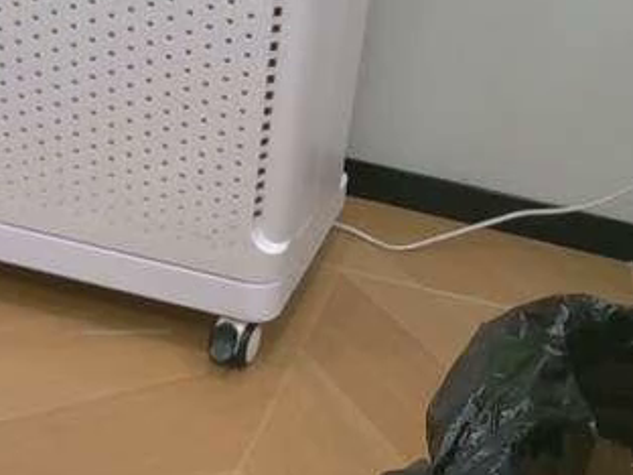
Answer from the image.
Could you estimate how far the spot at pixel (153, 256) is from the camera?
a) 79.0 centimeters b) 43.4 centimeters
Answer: a
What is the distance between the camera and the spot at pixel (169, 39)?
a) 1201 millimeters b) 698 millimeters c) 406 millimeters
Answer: b
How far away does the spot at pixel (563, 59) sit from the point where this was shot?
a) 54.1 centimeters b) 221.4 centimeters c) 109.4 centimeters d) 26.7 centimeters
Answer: c
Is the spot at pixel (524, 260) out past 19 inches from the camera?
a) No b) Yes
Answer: b
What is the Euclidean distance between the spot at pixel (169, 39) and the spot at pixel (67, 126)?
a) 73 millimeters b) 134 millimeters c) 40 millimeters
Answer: b
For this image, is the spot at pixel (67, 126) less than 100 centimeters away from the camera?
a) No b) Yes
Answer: b
